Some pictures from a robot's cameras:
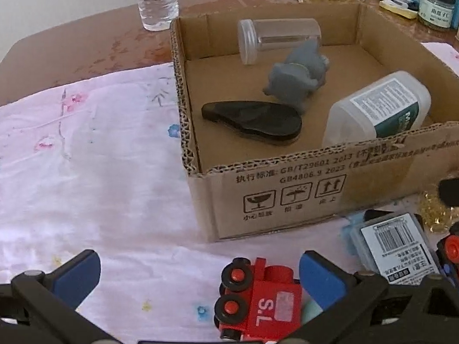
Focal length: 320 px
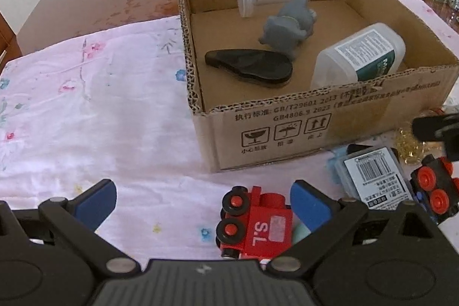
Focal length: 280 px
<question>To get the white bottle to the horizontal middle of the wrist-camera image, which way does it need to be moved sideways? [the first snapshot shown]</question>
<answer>left</answer>
